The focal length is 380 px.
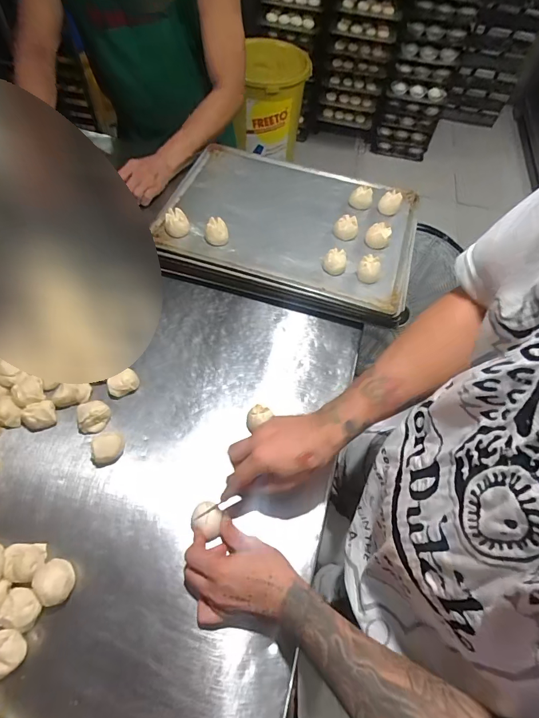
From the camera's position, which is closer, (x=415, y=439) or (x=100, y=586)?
(x=415, y=439)

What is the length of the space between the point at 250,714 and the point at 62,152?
1234 mm

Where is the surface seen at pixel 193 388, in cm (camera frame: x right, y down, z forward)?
(-12.1, 4.7, 61.3)

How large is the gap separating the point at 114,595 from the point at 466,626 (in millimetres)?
383

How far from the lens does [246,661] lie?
0.437 metres

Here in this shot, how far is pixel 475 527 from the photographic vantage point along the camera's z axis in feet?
0.881

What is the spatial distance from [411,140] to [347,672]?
2518 mm

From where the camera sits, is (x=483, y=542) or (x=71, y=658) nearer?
(x=483, y=542)

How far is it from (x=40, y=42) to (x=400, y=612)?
1263 millimetres

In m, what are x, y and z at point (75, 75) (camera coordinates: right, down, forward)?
(-0.905, -1.320, 1.791)

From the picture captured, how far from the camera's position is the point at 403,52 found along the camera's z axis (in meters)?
1.826

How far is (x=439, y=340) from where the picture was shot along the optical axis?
0.413 meters

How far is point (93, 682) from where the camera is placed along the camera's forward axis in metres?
0.419

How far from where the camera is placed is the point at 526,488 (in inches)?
9.22

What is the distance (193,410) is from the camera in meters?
0.597

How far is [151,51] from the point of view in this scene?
2.774 ft

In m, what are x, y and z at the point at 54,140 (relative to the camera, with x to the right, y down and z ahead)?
(-0.569, -0.576, 1.015)

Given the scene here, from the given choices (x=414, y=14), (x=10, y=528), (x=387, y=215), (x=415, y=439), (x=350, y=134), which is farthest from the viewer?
(x=350, y=134)

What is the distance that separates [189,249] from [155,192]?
0.222 meters

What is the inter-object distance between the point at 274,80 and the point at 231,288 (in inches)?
66.25

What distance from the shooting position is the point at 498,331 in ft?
1.026

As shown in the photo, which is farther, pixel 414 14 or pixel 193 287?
pixel 414 14

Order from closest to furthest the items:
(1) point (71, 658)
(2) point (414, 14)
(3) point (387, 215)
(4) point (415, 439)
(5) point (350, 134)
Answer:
(4) point (415, 439)
(1) point (71, 658)
(3) point (387, 215)
(2) point (414, 14)
(5) point (350, 134)
